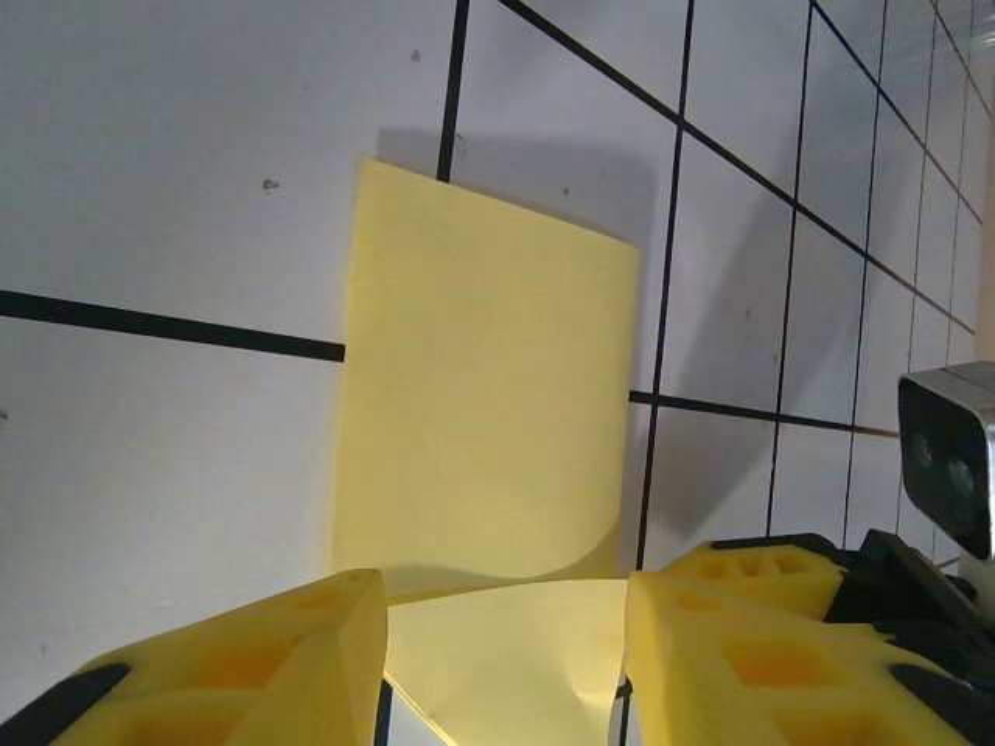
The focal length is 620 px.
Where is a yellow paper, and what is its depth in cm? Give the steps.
Position in the image: (482, 426)
Opposite edges: (470, 586), (499, 202)
Apparent size = √((499 - 470)² + (586 - 202)²) = 385 px
Physical size ≈ 10.2 cm
Depth = focal length · physical size / apparent size = 620 · 10.2 / 385 = 16.4 cm
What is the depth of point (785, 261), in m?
0.28
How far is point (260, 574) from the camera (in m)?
0.12
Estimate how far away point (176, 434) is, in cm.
11.3
